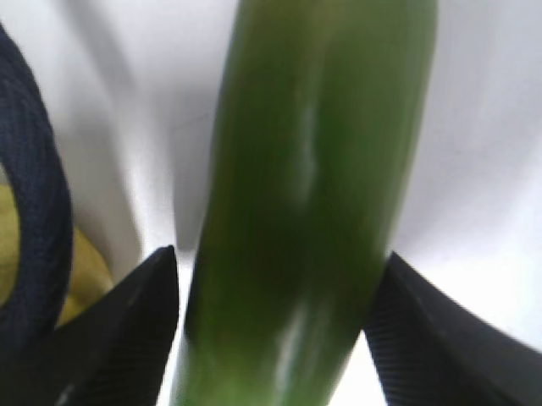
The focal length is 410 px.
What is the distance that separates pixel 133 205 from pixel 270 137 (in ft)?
0.230

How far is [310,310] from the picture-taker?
100 millimetres

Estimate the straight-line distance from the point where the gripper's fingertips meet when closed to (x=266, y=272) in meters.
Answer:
0.026

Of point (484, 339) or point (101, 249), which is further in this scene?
point (101, 249)

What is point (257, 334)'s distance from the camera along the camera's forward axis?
0.101m

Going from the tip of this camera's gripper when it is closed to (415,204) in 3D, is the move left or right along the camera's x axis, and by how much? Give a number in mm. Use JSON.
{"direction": "right", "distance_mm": 45}

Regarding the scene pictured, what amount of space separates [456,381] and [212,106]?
0.303 feet

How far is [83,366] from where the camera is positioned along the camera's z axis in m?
0.065

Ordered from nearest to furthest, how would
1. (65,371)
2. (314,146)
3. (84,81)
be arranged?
(65,371) < (314,146) < (84,81)

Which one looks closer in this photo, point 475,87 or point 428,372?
point 428,372

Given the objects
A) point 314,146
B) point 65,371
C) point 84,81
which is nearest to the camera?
point 65,371

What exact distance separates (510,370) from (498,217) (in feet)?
0.241

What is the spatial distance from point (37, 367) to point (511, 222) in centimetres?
12.6

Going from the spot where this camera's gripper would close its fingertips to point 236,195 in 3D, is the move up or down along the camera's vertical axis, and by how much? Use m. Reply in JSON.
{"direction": "up", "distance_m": 0.024}

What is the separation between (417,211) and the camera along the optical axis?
0.425 ft

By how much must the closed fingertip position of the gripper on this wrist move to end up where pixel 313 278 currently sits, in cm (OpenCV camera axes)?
(1.1, -0.4, -2.4)

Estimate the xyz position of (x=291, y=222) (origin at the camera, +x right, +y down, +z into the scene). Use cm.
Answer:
(0.4, 0.8, 9.3)

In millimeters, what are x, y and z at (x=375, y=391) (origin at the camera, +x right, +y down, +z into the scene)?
(41, 82, 168)

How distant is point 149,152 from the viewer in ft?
0.432

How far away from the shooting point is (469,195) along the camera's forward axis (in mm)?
125

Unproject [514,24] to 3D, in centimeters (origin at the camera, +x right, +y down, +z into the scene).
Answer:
(6.0, -4.1, 10.4)

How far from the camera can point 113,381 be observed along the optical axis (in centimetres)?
7.4

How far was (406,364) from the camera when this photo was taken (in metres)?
0.088

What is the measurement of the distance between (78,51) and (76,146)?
30mm

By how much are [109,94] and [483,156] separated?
0.362 feet

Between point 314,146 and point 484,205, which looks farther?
point 484,205

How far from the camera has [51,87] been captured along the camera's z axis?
12.6 centimetres
